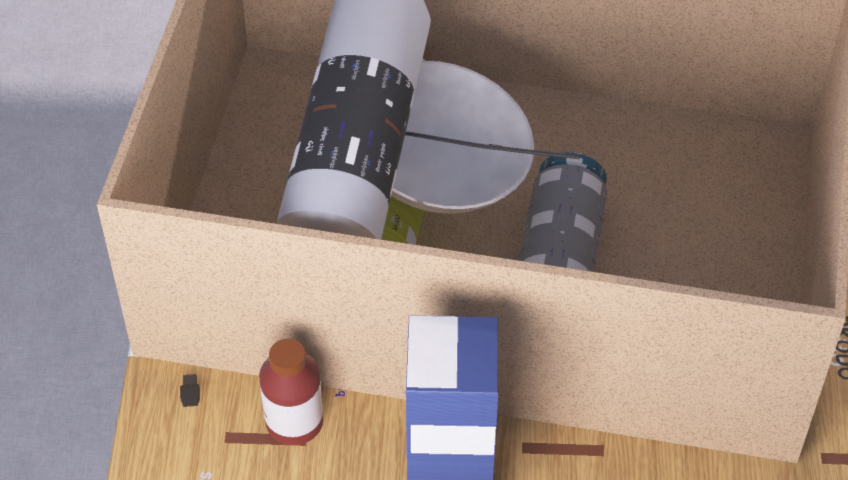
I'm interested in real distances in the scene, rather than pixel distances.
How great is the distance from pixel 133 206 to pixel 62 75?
5.364 feet

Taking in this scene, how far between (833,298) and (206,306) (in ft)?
1.723

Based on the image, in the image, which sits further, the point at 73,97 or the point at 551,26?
the point at 73,97

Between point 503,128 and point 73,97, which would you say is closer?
point 503,128

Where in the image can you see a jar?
(566, 213)

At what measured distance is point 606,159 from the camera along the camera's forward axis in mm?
1730

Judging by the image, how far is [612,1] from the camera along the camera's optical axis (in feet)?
5.494

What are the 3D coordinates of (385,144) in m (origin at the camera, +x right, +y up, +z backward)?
(-0.032, 0.080, -1.467)

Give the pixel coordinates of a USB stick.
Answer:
(190, 391)

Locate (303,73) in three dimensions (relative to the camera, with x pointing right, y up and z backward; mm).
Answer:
(-124, 171, -1799)

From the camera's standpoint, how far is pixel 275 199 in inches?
66.89

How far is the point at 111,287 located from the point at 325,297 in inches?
51.92

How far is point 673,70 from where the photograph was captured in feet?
5.685

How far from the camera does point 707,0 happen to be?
165.0 centimetres

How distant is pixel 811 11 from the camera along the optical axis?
1.636 meters

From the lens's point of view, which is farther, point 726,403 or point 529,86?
point 529,86

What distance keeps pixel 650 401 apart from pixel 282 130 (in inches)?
19.32

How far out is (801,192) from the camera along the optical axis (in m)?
1.704

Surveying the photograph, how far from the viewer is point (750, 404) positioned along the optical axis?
4.813ft
